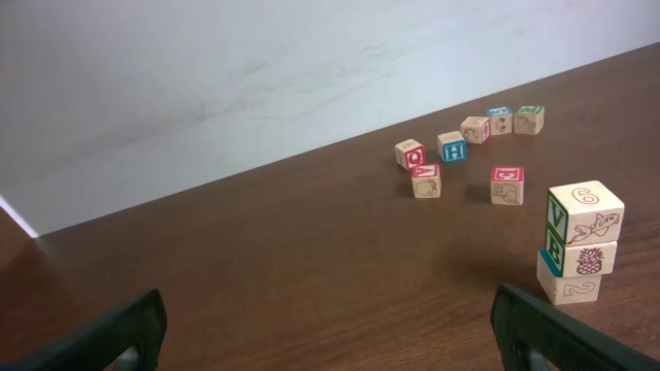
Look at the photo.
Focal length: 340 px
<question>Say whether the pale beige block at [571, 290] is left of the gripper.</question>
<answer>No.</answer>
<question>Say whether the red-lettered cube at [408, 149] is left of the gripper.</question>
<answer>No.</answer>
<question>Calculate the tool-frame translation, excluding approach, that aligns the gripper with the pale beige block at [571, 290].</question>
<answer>Right: 0.178 m; down: 0.104 m.</answer>
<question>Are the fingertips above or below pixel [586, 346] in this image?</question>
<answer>Above.</answer>
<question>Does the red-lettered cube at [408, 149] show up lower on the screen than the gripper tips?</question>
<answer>No.</answer>
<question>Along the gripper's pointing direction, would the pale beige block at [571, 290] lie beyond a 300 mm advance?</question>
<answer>No.</answer>
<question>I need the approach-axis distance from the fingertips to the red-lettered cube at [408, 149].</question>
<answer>Approximately 0.367 m.</answer>
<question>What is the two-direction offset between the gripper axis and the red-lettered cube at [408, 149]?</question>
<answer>Right: 0.107 m; down: 0.086 m.</answer>
